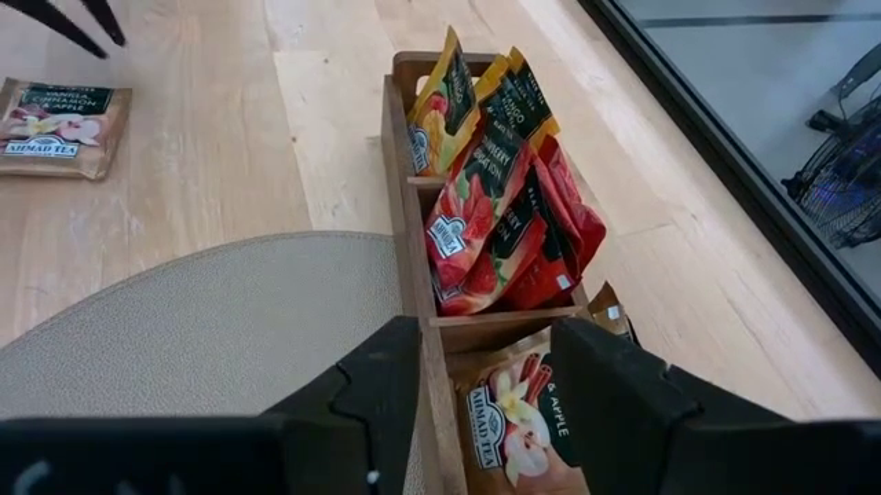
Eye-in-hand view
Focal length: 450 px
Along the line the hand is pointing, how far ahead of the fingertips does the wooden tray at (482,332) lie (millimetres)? The wooden tray at (482,332): 72 millimetres.
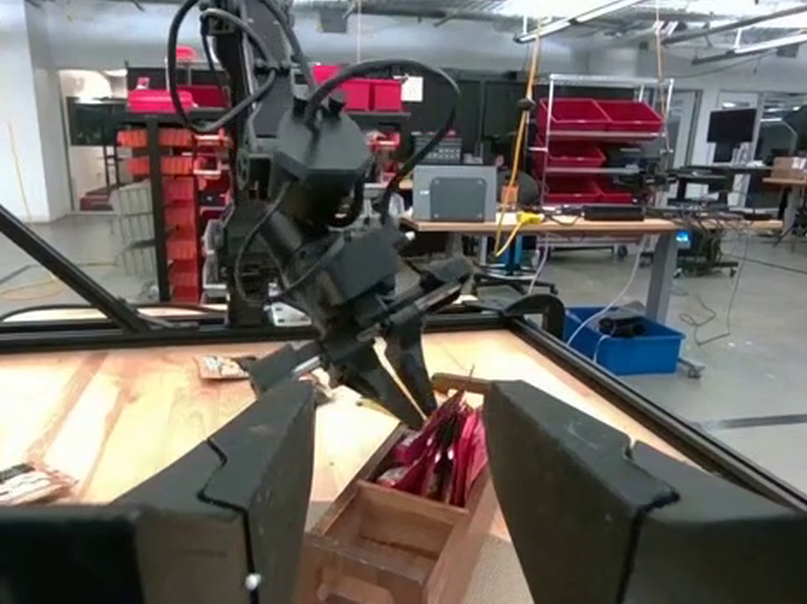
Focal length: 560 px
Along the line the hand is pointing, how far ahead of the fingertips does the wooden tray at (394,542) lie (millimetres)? The wooden tray at (394,542): 173 millimetres.
